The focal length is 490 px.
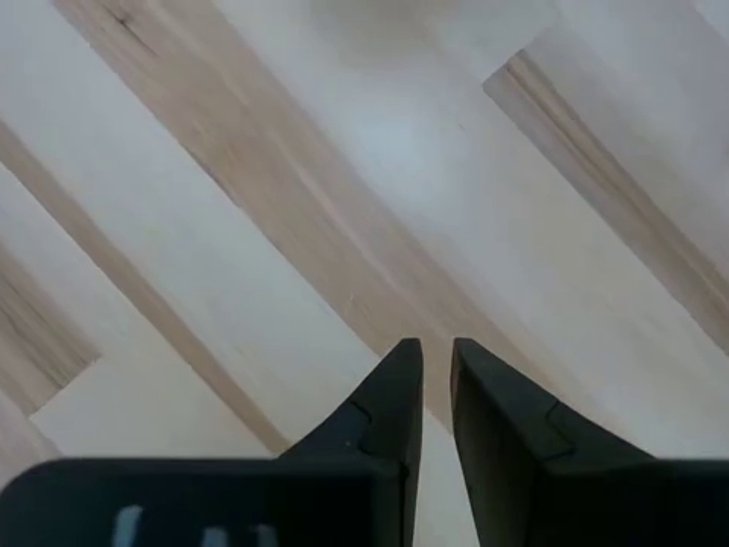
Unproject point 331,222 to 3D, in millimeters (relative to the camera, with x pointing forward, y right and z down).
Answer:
(161, -10, -16)

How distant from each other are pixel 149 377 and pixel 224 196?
0.196 feet

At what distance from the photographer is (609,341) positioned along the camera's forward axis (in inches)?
6.39

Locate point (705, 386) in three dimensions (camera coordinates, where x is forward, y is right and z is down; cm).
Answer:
(16.3, 11.8, 3.9)

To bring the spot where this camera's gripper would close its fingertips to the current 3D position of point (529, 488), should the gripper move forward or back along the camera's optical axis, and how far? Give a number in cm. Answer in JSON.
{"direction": "back", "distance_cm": 4.7}

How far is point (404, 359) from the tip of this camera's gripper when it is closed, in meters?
0.019

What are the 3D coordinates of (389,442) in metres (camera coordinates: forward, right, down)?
(0.062, 0.003, 0.022)

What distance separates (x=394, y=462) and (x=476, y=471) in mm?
35

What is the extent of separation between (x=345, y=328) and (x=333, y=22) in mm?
104

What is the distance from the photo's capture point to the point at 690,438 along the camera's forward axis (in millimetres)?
160

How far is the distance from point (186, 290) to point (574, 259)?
0.128 meters

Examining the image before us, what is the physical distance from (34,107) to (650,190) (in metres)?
0.207

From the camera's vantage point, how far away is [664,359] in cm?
16.3

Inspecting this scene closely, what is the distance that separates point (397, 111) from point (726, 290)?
132 mm

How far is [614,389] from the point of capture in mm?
161

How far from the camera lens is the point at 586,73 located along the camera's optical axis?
0.172 metres

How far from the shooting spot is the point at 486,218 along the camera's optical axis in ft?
0.538

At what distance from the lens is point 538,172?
167 millimetres

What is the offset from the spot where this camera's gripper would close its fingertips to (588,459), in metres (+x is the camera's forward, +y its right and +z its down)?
(-0.052, 0.010, 0.004)

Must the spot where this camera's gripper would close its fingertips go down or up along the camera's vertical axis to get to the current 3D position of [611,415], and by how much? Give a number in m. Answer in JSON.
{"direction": "down", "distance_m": 0.029}

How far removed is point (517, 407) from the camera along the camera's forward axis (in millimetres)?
71

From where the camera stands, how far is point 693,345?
16.4 cm
